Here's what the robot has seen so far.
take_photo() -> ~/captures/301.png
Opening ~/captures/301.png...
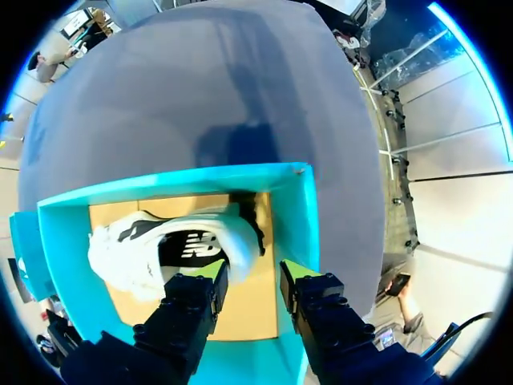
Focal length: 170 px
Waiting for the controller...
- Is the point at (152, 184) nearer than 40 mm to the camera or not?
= no
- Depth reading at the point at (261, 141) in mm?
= 250
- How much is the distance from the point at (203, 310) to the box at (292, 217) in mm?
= 104
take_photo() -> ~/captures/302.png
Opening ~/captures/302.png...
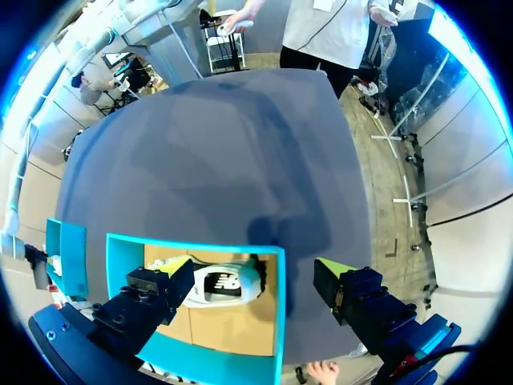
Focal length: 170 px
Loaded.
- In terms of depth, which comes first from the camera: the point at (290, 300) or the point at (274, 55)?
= point at (290, 300)
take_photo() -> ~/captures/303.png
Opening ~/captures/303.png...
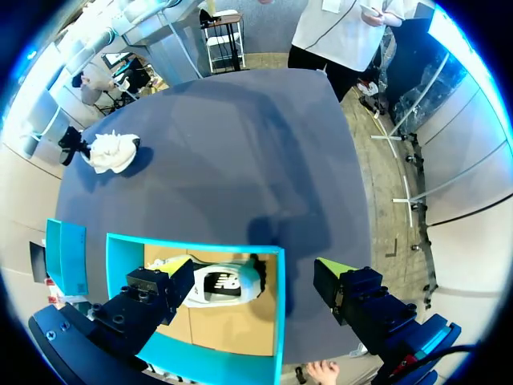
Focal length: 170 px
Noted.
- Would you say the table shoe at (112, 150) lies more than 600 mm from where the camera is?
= no
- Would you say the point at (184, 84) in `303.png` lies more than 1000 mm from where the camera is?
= no
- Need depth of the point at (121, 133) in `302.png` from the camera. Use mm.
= 544
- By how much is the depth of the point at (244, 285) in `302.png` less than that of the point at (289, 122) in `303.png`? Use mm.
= 221
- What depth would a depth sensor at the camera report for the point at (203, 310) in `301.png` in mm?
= 60
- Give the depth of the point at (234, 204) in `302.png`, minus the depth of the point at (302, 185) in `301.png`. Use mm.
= 287
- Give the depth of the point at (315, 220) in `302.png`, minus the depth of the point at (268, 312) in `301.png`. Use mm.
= 125
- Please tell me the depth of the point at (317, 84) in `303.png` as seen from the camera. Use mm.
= 497
